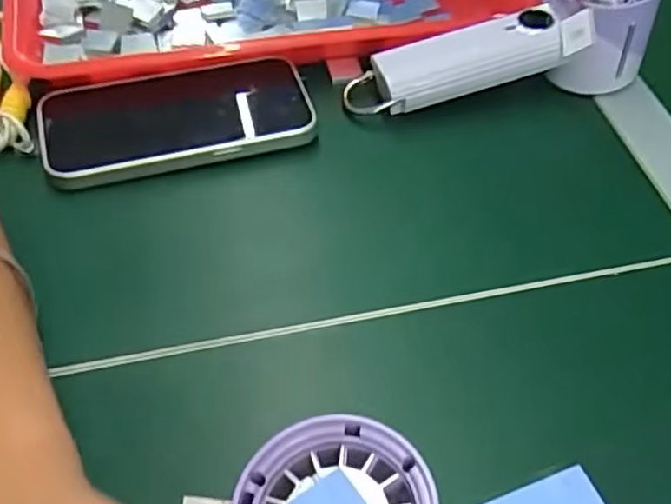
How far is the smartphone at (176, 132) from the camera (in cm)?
37.5
